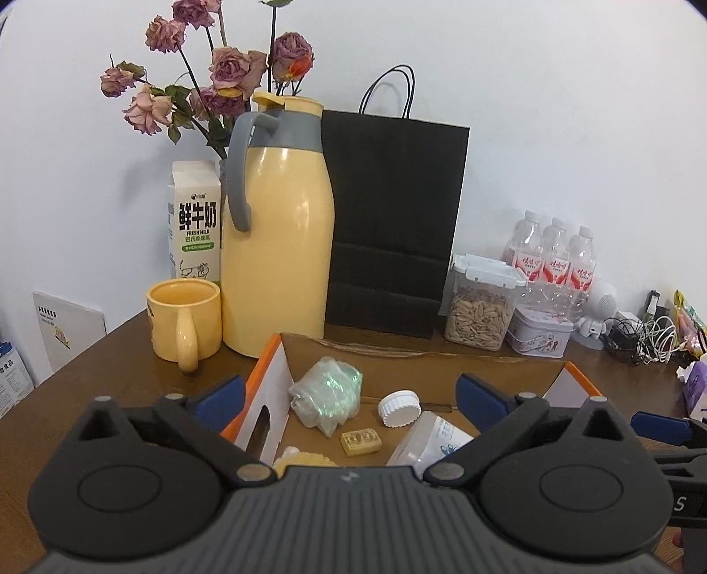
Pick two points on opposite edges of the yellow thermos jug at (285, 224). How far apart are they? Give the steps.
True size ≈ 13.1 cm
Edges: (222, 221), (333, 228)
Apparent size = sqrt((333 - 222)^2 + (228 - 221)^2) = 111 px
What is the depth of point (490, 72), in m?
0.46
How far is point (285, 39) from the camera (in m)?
0.33
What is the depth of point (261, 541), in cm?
4.0
